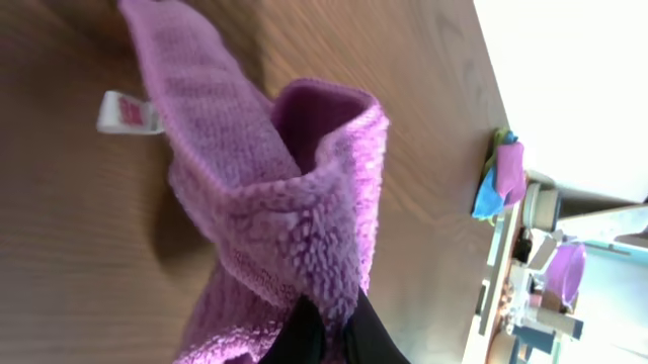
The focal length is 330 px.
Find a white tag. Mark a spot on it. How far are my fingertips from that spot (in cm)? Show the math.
Where the fingertips would meet: pixel (323, 298), depth: about 9.5 cm
White tag: pixel (127, 112), depth: about 15.6 cm
Ahead = object depth - fingertip depth = 15.6 - 9.5 = 6.1 cm
Right of the fingertips: about -9.5 cm
Down from the fingertips: about -6.7 cm
Straight-line distance = sqrt(ahead^2 + right^2 + down^2) = sqrt(6.1^2 + (-9.5)^2 + (-6.7)^2) = 13.1 cm
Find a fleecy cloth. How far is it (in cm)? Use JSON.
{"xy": [274, 203], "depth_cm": 7.8}
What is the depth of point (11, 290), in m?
0.135
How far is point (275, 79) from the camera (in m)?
0.224
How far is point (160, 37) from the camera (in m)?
0.133
